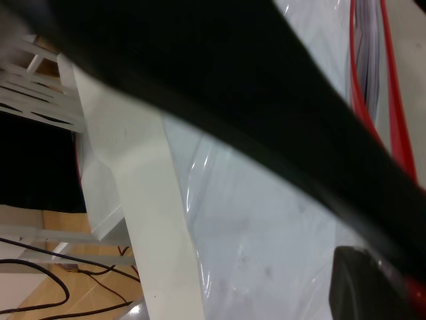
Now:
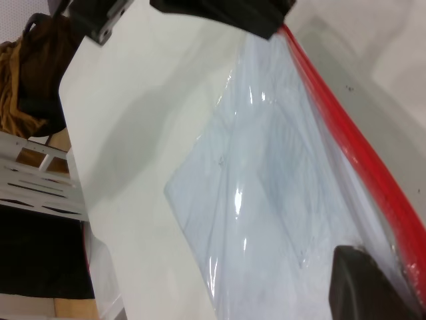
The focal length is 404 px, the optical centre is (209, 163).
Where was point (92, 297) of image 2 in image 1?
[84, 211]
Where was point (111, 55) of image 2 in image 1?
out of view
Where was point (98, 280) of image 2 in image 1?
[91, 194]
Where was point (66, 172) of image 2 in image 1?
[57, 76]
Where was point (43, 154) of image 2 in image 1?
[32, 54]
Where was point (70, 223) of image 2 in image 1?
[62, 132]
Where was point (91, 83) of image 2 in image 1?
out of view
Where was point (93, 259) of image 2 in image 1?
[84, 171]
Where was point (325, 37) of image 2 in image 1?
out of view
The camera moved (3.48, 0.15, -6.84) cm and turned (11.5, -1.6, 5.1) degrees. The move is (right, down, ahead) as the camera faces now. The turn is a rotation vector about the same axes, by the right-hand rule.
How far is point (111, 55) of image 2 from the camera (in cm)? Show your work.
In image 1: out of view, so can't triangulate
Estimated depth ~ 59.2 cm
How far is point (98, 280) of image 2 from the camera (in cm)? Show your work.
In image 1: (91, 194)
Lens distortion: small
With the camera's turn undone = (91, 194) rotated by (-11.5, 1.6, -5.1) degrees = (106, 288)
Parallax in x = 106 - 98 = 8 px, too small to triangulate
Estimated depth ~ 103.7 cm
